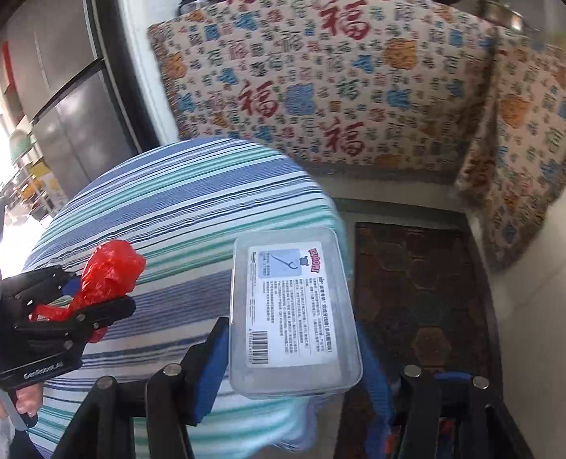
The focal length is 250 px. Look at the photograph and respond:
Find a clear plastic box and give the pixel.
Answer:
(291,311)

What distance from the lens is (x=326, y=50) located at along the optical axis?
523 mm

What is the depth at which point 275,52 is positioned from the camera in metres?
0.551

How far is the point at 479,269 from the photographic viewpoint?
662mm

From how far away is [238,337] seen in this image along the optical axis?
0.398 ft

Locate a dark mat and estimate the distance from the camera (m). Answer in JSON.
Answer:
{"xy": [416, 283], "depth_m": 0.713}

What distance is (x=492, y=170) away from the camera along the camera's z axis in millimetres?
515

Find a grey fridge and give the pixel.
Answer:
(68, 112)

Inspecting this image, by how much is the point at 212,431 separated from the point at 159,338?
9.8 cm

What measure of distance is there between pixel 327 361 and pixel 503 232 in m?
0.659

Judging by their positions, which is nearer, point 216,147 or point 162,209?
point 162,209

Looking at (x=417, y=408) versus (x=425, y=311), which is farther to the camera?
(x=425, y=311)

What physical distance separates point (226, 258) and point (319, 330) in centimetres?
16.1

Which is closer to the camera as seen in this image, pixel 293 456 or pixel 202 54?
pixel 293 456

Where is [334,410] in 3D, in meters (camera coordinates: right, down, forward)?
(0.119, 0.424, 0.462)

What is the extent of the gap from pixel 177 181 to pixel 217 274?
22.5 cm

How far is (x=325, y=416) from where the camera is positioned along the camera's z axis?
451mm

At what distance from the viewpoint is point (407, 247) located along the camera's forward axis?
0.821 metres

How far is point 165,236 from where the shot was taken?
0.293 metres

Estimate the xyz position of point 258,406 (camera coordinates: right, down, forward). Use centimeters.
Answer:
(-2.0, 13.0, 15.0)
